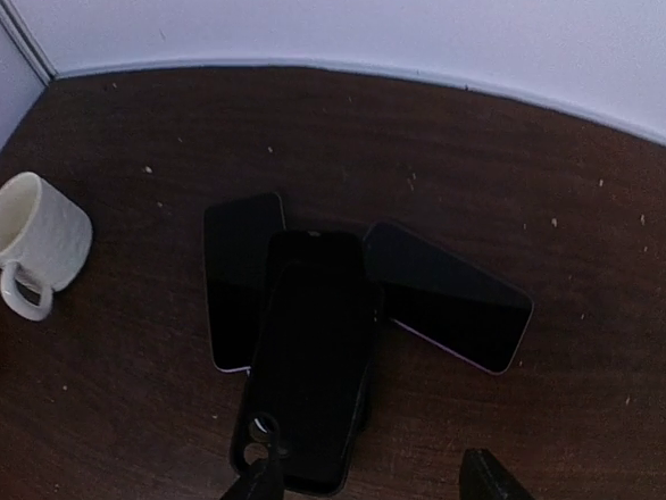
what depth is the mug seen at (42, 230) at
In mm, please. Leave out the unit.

254

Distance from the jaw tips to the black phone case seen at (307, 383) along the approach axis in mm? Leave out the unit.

126

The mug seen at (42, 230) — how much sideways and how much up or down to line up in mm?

left 284 / up 15

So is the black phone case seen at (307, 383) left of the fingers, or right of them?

left

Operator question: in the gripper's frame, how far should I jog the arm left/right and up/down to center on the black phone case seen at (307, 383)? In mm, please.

left 39 / down 77

